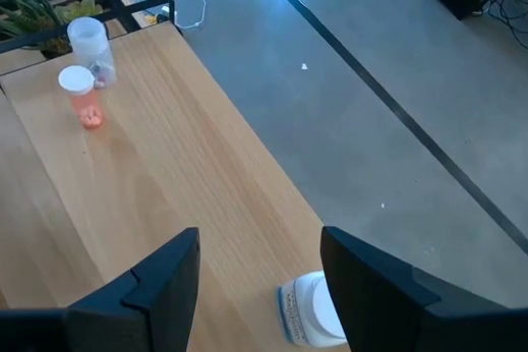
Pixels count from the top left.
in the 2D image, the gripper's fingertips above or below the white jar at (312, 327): above
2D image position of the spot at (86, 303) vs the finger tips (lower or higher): lower
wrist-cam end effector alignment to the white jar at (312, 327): 4.0 cm right, then 10.6 cm down
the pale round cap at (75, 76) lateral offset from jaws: 14.3 cm left
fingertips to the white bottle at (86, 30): 28.0 cm
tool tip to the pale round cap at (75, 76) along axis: 18.9 cm
